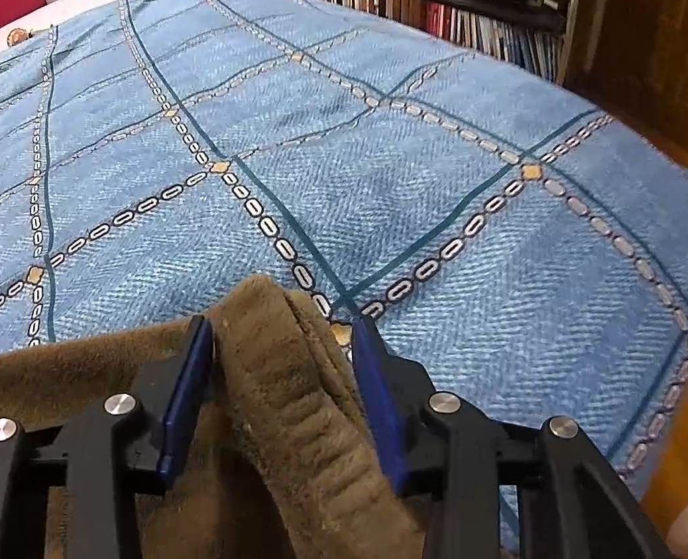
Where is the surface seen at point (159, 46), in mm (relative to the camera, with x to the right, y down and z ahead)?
(-215, -278, 393)

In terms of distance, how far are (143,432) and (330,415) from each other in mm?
54

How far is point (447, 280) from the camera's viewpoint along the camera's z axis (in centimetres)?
18.0

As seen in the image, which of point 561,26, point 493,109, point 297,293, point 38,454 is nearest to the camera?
point 38,454

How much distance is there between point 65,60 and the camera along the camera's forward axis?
1.336 feet

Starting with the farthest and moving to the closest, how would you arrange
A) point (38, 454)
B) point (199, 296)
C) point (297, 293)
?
point (199, 296) > point (297, 293) > point (38, 454)

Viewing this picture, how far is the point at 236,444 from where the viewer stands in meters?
0.114

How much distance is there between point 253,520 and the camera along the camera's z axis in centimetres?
10.6

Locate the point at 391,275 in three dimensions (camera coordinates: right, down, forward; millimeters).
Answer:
(22, -2, 185)

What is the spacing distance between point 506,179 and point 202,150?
0.203 meters

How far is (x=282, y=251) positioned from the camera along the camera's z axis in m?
0.193

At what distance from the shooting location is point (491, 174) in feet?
0.681

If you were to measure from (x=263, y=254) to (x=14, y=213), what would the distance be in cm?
22.0

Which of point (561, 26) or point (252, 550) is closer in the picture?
point (252, 550)

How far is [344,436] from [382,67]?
0.307 meters

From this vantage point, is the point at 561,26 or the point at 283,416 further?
the point at 561,26

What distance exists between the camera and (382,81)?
0.986ft

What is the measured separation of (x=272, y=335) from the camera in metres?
0.125

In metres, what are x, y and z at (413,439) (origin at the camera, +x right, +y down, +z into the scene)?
(0.014, 0.032, 0.076)

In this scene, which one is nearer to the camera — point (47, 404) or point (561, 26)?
point (47, 404)

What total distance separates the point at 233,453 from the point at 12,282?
7.71 inches

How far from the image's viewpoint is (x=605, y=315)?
5.99 inches

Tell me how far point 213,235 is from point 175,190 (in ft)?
0.173
